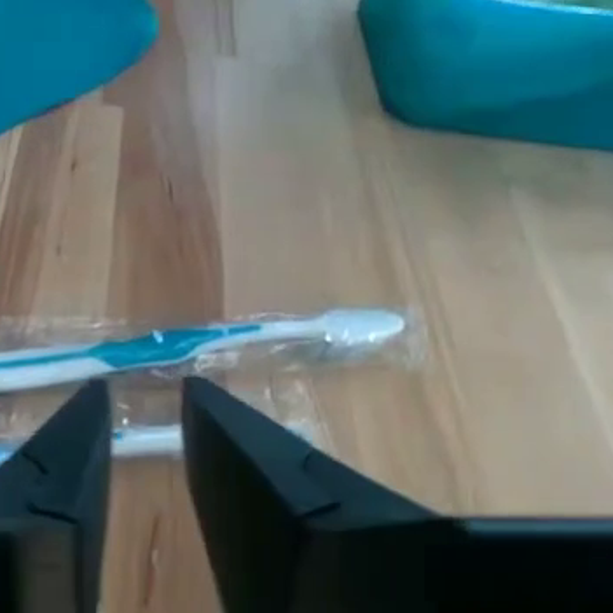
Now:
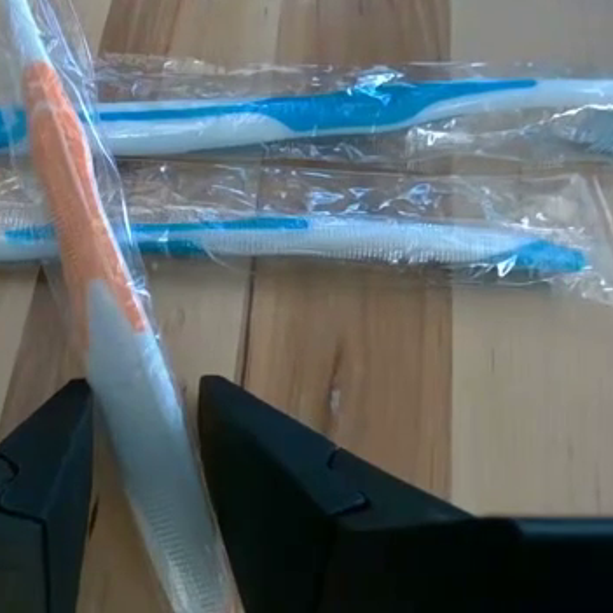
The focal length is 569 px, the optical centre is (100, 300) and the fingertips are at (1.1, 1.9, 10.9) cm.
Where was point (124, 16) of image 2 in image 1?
[1, 278]
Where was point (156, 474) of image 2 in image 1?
out of view
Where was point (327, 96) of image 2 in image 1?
[133, 344]
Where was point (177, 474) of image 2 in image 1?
out of view
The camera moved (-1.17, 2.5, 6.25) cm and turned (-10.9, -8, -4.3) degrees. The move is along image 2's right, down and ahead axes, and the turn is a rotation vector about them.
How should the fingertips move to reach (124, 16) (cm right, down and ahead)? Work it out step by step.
Same point in image 1: (1, 278)
Lens distortion: small
Corrected for the turn = (1, 278) rotated by (10.9, 8, 4.3) degrees = (86, 164)
Disparity in y = 164 - 16 = 148 px
Pixels from centre = 164 - 300 = -136 px
Depth = (focal length * move down - pixels from centre * move ahead) / disparity = (569 * 2.5 - (-136) * 6.25) / 148 = (1422.5 - (-850)) / 148 = 2272.5 / 148 = 15.4 cm
Right of the camera = (x - centre x) * depth / focal length = (124 - 100) * 15.4 / 569 = 0.6 cm
Down from the camera = (y - centre y) * depth / focal length = (16 - 300) * 15.4 / 569 = -7.7 cm
From the fingertips = (right, down, depth) - fingertips = (0.6, -7.7, 15.4) - (1.1, 1.9, 10.9) = (-0.5, -9.6, 4.5) cm
Between the fingers? no
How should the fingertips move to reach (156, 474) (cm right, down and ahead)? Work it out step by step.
Same point in image 1: out of view, so can't triangulate
Depth by eye ≈ 9.9 cm
Right of the camera = (x - centre x) * depth / focal length = (156 - 100) * 9.9 / 569 = 1.0 cm
Down from the camera = (y - centre y) * depth / focal length = (474 - 300) * 9.9 / 569 = 3.0 cm
From the fingertips = (right, down, depth) - fingertips = (1.0, 3.0, 9.9) - (1.1, 1.9, 10.9) = (-0.1, 1.1, -1.0) cm
Between the fingers? yes
